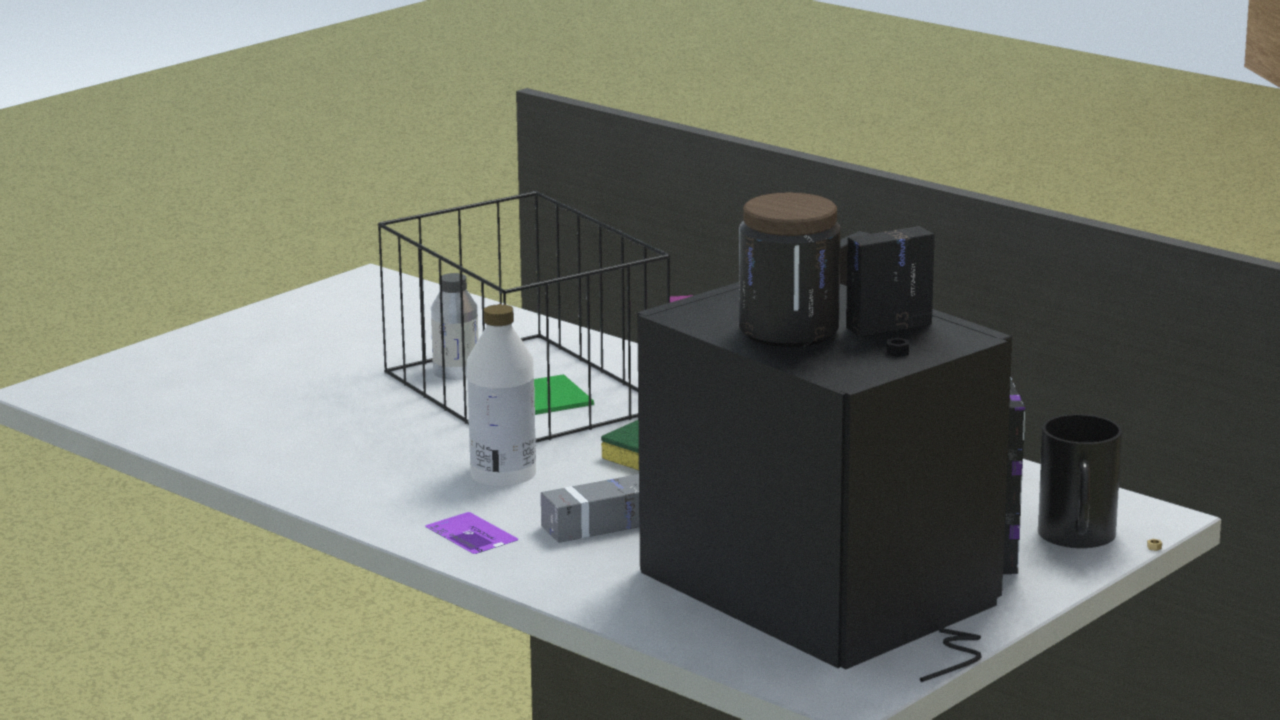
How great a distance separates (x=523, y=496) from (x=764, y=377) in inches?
18.02

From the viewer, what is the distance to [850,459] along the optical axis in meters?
2.409

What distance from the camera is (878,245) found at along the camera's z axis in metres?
2.496

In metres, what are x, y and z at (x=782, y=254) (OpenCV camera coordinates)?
(0.124, -0.092, 2.462)

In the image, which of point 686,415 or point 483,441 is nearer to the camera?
point 686,415

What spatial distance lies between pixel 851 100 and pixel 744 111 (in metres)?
0.300

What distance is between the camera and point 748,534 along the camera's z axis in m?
2.533

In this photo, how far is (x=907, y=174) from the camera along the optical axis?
22.279ft

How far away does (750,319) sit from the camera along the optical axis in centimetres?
250.1

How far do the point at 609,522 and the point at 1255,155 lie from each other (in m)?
4.482

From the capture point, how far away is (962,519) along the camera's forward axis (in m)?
2.531

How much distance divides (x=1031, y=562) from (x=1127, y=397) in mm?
525

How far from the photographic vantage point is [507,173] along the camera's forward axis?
6829mm

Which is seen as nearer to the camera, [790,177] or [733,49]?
[790,177]

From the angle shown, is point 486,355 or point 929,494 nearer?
point 929,494

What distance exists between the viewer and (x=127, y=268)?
6.189 meters

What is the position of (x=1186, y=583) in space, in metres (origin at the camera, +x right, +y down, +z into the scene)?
(0.613, 0.251, 3.173)
